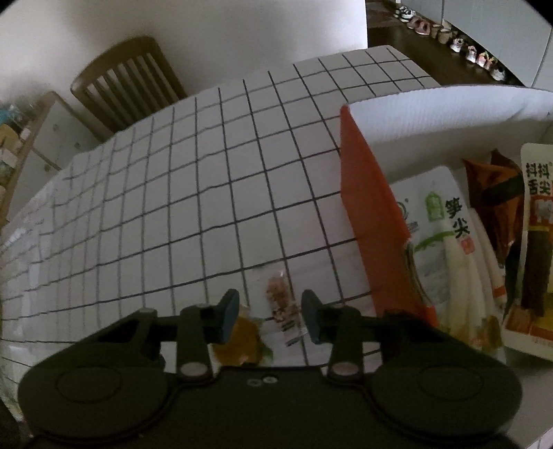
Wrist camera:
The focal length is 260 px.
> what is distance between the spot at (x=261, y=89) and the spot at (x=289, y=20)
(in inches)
28.9 inches
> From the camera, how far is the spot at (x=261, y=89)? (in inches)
12.1 inches
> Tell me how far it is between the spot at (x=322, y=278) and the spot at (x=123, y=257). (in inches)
8.7 inches
